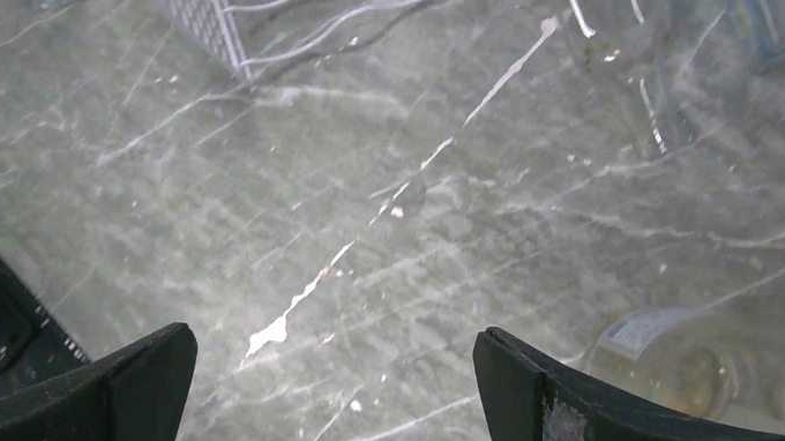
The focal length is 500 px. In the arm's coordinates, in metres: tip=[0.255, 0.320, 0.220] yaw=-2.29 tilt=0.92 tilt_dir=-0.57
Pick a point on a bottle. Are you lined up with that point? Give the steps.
Bottle: at (709, 363)
Going straight down, the gripper lands at: (402, 310)
Offset right in the picture ≈ 0.198 m
Offset up in the picture ≈ -0.032 m
Picture right, in the arm's axes = (cos(yaw), sin(yaw)) = (cos(-2.29), sin(-2.29)) = (-0.659, -0.752)
Picture up, in the arm's axes = (-sin(yaw), cos(yaw)) = (0.752, -0.659)
Move = offset right · picture right + offset up · picture up = 0.198 · (-0.659, -0.752) + (-0.032) · (0.752, -0.659) = (-0.155, -0.128) m
Goal = tip + move = (0.255, 0.320) + (-0.155, -0.128) = (0.100, 0.192) m
Distance to move = √((-0.155)² + (-0.128)²) = 0.201 m
Lined up (within 0.02 m)? 0.201 ≥ 0.02, so no
